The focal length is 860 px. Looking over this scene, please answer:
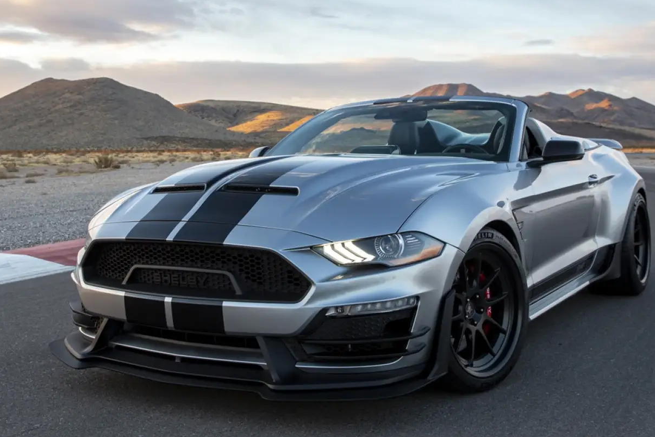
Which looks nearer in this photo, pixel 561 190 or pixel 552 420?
pixel 552 420

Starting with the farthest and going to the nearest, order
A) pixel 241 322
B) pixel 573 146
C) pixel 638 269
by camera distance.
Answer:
1. pixel 638 269
2. pixel 573 146
3. pixel 241 322

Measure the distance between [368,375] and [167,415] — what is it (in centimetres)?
92

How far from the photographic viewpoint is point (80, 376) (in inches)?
174

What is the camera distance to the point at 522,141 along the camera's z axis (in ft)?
17.5

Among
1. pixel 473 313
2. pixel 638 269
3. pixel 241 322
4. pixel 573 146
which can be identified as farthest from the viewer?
pixel 638 269

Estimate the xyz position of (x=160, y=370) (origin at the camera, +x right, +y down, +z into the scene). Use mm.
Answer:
(-736, 666, 3777)

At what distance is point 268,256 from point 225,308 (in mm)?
282

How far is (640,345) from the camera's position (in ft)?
17.0

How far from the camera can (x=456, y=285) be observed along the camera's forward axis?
4111 millimetres

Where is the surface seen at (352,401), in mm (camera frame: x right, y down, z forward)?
(108, 804, 3832)

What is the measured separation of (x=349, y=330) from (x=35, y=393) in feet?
5.38

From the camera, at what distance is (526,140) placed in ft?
18.1

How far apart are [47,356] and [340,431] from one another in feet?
6.46

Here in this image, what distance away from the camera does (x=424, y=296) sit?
12.2 feet

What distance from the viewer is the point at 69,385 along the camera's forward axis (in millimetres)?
4277

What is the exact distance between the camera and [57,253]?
8.69 m

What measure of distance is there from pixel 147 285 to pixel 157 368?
0.37 metres

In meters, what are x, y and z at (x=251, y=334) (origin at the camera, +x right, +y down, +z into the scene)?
(-0.32, 0.49, 3.61)

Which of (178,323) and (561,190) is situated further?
(561,190)

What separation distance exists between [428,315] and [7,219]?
11942 millimetres

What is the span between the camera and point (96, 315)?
4069 mm
